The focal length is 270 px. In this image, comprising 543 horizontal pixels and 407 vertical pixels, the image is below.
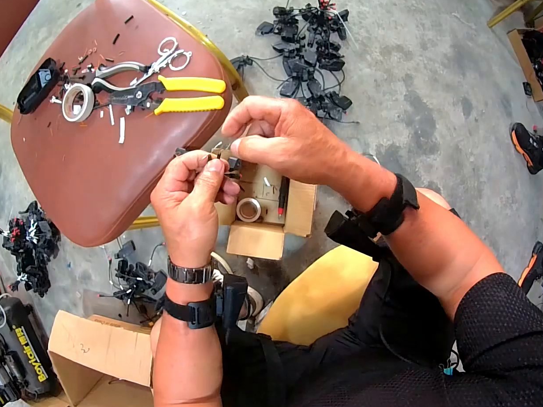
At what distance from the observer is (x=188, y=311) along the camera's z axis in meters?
0.28

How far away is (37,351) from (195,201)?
1.32 m

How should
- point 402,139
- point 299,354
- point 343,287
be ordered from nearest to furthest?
1. point 299,354
2. point 343,287
3. point 402,139

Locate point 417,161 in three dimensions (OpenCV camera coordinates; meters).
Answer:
(0.479, -0.130, 0.782)

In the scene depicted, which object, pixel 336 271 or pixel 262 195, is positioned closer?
pixel 336 271

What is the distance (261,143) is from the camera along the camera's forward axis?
252 millimetres

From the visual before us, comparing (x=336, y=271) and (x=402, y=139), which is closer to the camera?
(x=336, y=271)

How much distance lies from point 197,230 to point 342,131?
662 mm

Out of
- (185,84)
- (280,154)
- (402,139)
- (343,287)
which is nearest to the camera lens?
(280,154)

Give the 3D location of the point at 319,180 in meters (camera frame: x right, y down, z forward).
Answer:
(0.046, -0.022, 0.256)

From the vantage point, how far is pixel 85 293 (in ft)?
2.76

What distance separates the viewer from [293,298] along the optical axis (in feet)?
1.78

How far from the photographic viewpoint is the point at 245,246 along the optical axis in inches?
26.98

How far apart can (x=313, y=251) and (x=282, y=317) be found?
0.999ft

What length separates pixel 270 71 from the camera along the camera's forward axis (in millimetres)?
761

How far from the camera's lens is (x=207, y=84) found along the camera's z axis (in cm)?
31.8

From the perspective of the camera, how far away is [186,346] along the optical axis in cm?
27.6

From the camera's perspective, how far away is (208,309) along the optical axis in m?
0.29

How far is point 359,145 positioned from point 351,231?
543mm

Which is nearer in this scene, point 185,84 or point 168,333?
point 168,333

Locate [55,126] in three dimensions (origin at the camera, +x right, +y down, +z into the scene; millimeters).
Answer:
(-360, -128, 334)

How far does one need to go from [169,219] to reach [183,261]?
4.7 centimetres

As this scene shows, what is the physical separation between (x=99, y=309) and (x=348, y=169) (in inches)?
41.13
